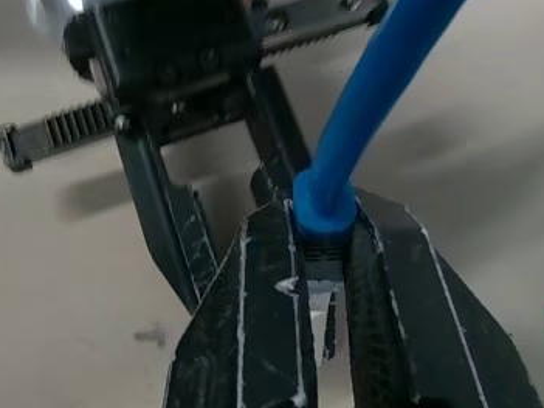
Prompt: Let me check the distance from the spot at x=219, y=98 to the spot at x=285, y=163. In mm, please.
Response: 24 millimeters

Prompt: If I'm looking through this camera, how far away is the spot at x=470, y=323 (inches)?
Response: 2.6 inches

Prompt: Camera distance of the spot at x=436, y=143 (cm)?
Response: 18.8 centimeters

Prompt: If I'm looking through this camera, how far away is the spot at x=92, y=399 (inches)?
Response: 5.9 inches

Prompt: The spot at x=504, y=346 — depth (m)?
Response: 0.066 meters

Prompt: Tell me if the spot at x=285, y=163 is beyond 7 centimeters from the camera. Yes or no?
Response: Yes

